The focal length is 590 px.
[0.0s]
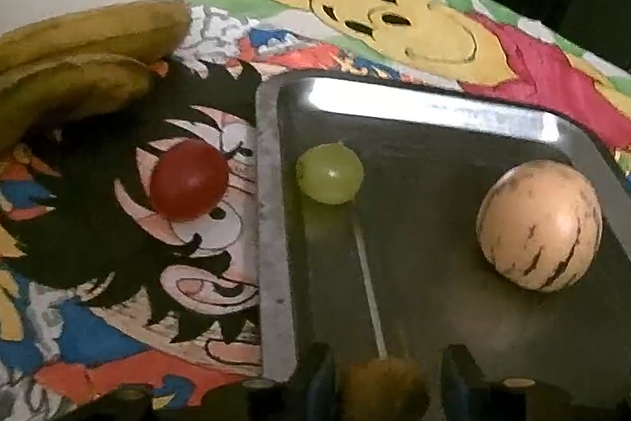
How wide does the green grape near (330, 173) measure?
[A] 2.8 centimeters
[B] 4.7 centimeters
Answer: A
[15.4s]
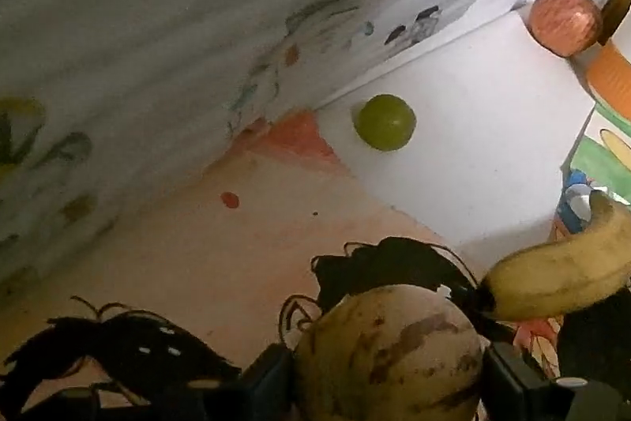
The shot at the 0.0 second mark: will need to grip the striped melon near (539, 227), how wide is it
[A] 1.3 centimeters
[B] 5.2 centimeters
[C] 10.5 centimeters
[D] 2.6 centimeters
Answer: B
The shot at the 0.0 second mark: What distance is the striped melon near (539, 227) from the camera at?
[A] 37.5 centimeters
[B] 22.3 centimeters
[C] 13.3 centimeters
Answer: B
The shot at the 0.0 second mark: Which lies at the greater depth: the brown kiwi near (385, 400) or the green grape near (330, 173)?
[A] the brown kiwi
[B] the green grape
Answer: B
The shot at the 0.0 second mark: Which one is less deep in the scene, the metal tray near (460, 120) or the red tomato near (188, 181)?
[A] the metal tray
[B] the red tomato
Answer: B
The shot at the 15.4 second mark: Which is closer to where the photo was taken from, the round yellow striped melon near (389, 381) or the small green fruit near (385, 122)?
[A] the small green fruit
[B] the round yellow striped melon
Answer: B
